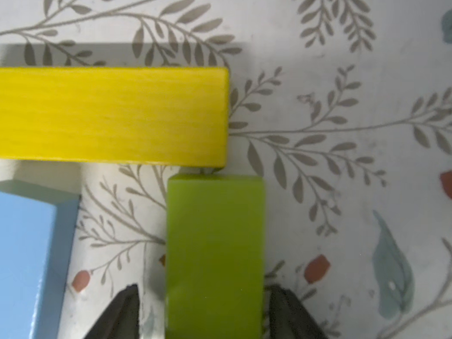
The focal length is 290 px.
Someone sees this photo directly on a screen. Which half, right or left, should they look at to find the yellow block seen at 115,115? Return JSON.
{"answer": "left"}

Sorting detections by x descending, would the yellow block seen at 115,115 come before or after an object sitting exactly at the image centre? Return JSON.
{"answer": "after"}

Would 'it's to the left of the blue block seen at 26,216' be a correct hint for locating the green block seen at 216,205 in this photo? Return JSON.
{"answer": "no"}

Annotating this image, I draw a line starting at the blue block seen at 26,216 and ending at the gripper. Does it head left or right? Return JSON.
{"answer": "right"}

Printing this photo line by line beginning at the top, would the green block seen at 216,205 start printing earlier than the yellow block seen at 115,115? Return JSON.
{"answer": "no"}

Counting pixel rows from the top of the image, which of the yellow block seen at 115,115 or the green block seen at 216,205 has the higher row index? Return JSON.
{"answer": "the green block"}

